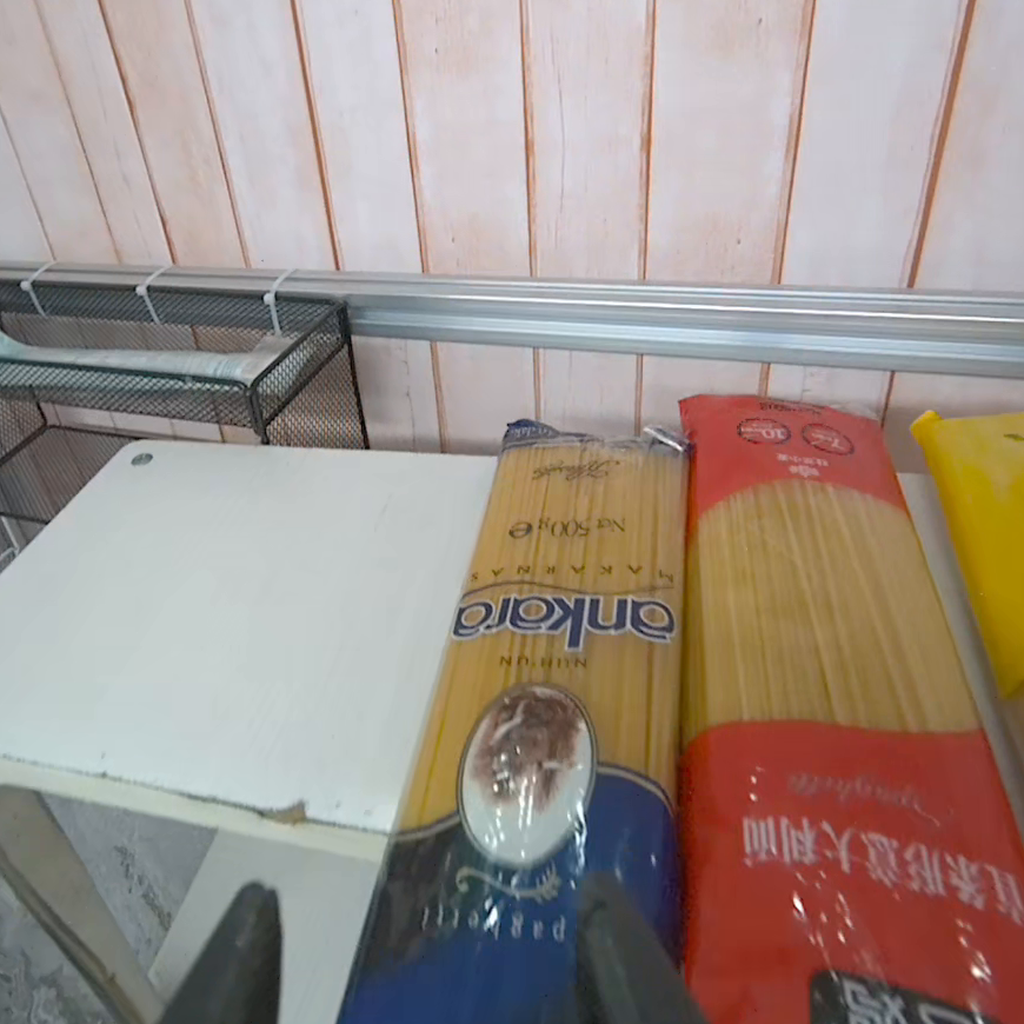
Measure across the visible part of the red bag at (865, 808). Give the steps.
Real size ≈ 9.0 cm
Edges: (684, 870), (997, 764)
Size in the image = √((997 - 684)² + (870 - 764)²) = 330 px
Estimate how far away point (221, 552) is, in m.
0.367
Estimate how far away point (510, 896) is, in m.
0.196
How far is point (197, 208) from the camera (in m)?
0.573
